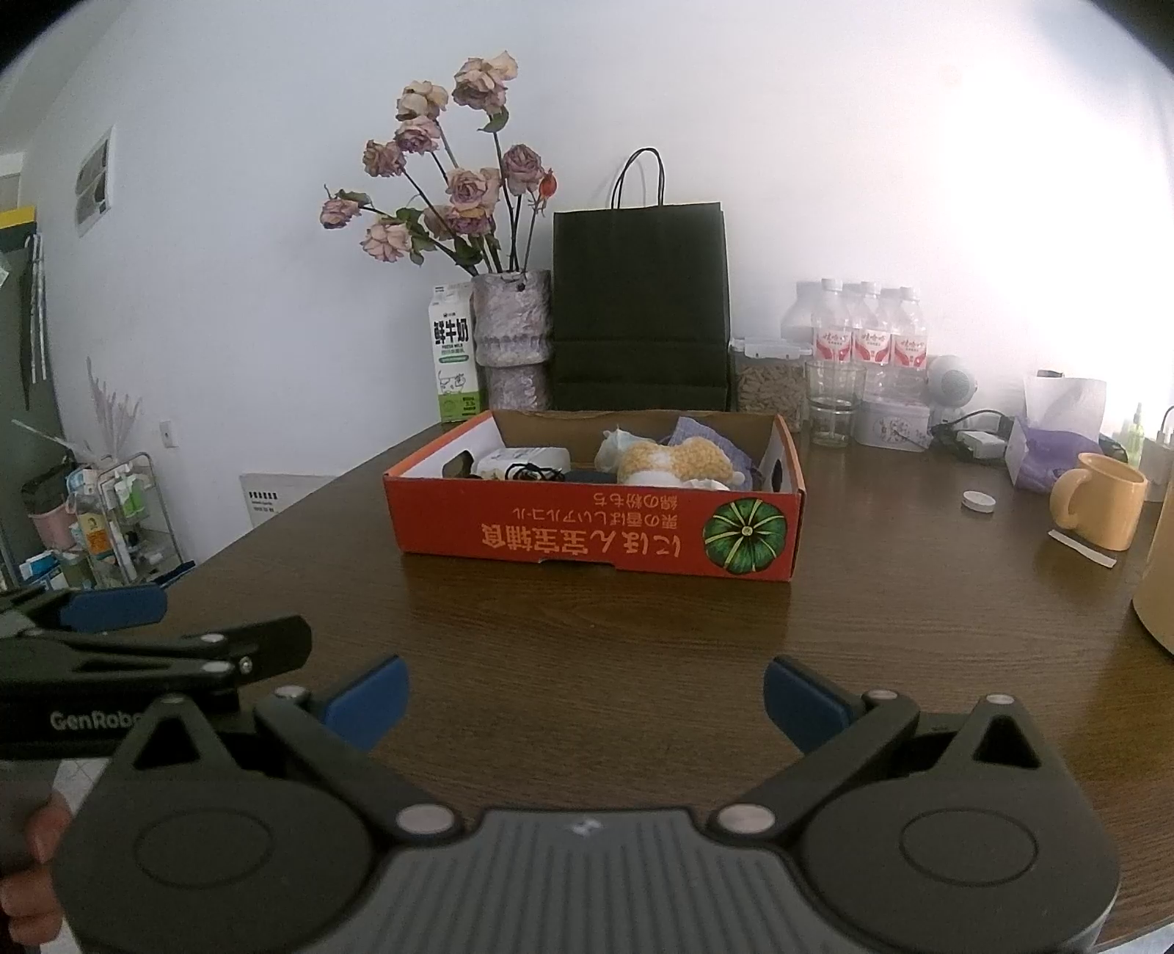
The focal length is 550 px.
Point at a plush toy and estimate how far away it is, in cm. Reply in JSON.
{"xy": [650, 465], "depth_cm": 45.5}
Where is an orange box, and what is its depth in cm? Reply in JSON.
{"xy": [743, 534], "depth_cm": 37.4}
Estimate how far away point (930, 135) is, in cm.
55.1
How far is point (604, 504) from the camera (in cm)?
39.0
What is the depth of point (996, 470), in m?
0.59
